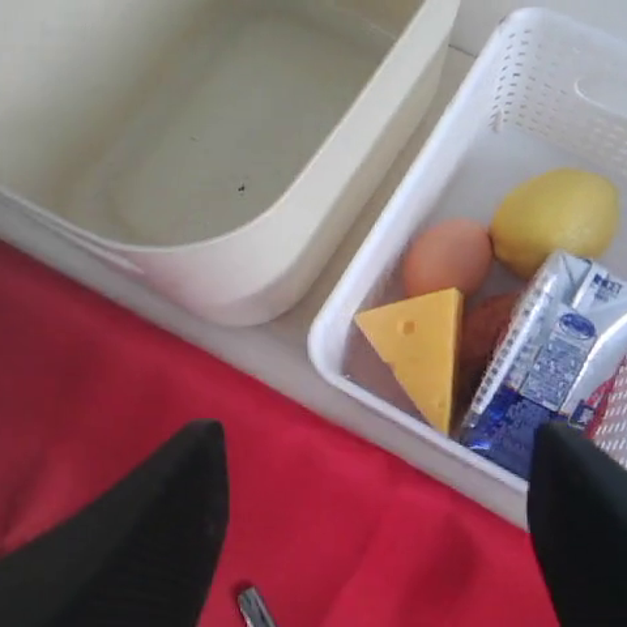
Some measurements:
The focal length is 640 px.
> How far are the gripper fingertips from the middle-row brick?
Not in frame
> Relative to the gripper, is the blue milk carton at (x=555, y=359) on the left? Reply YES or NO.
NO
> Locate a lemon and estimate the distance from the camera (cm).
(x=555, y=220), 31.5 centimetres
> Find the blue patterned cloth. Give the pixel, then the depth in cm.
No blue patterned cloth in this image
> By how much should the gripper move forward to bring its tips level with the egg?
Roughly 21.2 centimetres
